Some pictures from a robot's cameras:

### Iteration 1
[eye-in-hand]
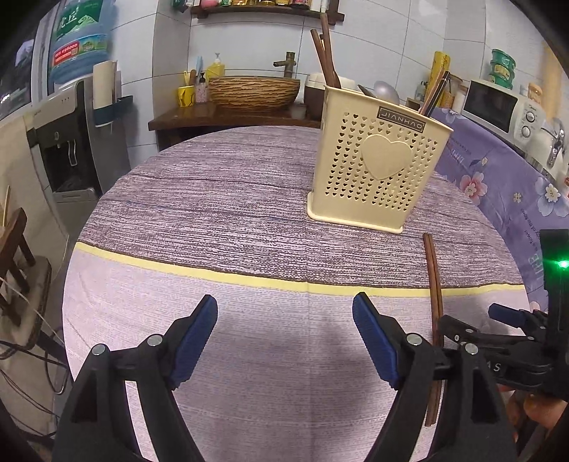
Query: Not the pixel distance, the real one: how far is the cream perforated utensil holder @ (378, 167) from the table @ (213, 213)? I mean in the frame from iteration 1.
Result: approx. 0.194 metres

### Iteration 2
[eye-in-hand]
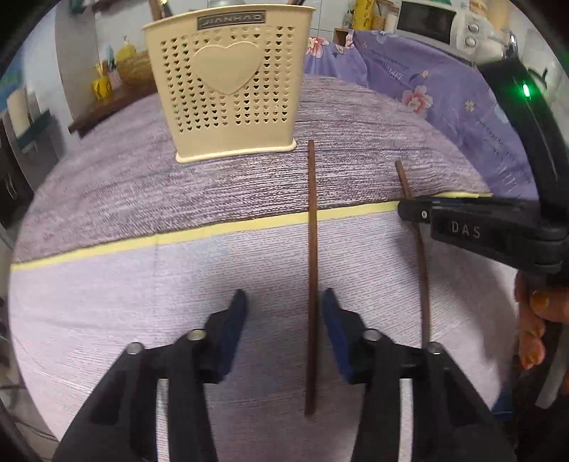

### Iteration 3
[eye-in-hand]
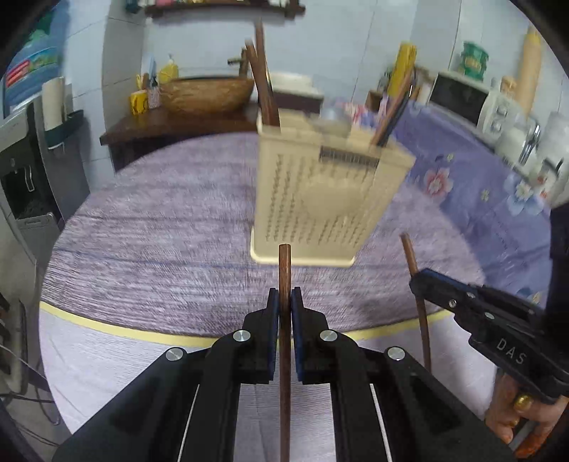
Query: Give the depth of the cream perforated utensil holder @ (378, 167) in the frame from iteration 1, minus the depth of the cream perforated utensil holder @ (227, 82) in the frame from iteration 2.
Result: 0.059 metres
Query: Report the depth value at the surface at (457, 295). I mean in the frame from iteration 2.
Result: approx. 0.129 metres
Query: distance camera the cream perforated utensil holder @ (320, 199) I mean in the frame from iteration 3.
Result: approx. 0.192 metres
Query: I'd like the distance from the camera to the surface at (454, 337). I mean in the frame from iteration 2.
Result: approx. 0.110 metres
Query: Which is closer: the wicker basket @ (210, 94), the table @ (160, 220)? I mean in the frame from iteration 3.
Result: the table
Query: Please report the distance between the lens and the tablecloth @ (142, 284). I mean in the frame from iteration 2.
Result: approx. 0.127 metres
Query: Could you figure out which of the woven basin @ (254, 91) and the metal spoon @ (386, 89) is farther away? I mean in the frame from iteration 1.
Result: the woven basin
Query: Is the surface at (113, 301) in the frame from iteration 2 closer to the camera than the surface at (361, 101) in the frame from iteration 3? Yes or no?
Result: yes
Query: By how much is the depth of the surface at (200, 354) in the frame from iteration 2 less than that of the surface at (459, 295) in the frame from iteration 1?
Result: 0.126 metres
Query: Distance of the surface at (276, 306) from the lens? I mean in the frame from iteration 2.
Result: approx. 0.126 metres
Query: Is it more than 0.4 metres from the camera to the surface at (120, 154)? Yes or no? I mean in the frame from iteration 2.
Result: no
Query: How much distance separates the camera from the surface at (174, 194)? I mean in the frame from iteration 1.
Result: approx. 0.273 metres
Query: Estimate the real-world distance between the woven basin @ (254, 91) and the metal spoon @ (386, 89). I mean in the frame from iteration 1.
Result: approx. 0.616 metres
